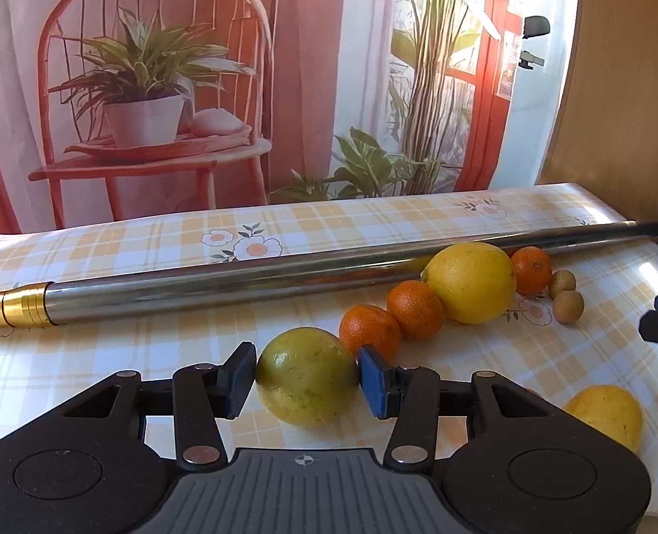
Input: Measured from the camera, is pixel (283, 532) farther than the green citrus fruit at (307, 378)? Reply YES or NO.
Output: NO
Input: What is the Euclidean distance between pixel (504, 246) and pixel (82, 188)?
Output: approximately 66.6 centimeters
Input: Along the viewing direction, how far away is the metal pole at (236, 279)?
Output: approximately 21.3 centimeters
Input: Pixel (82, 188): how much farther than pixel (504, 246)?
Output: approximately 25.5 centimeters
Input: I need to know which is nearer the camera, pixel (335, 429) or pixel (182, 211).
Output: pixel (335, 429)
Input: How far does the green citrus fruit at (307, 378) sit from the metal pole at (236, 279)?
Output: approximately 10.5 centimeters
